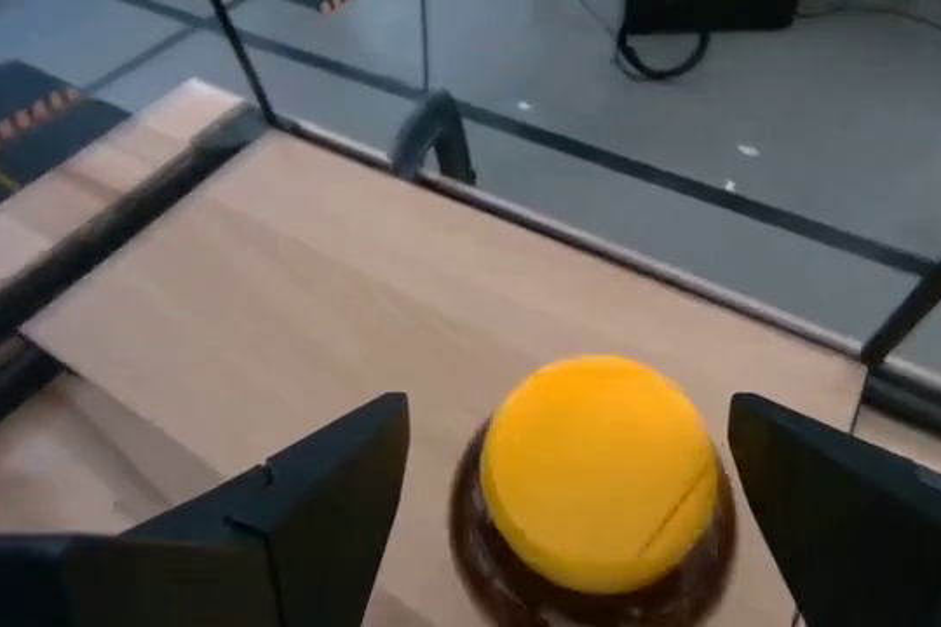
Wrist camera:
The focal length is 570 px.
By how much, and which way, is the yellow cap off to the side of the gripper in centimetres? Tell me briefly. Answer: For the yellow cap: 0.5cm right.
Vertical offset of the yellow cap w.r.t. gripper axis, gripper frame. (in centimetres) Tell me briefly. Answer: 1.2cm down relative to the gripper axis.
